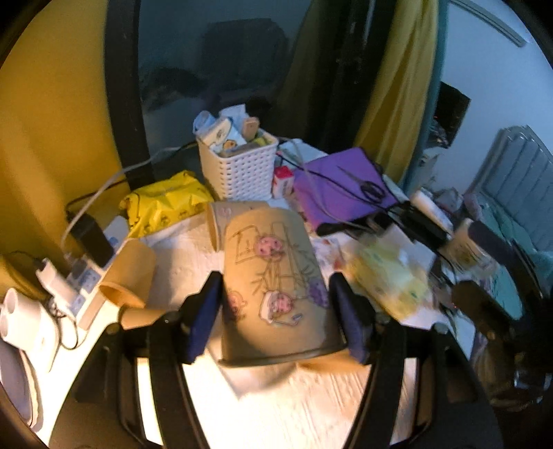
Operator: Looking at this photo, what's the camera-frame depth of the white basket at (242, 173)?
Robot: 294 millimetres
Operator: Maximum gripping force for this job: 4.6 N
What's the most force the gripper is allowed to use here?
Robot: 4.6 N
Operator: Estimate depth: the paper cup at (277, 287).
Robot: 90 millimetres
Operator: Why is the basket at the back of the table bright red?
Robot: It isn't red; it's white.
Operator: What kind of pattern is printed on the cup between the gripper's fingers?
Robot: Floral
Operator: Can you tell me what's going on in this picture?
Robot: A black gripper is holding a decorated paper cup above a cluttered white table with more cups, a white basket, cables and a yellow packet.
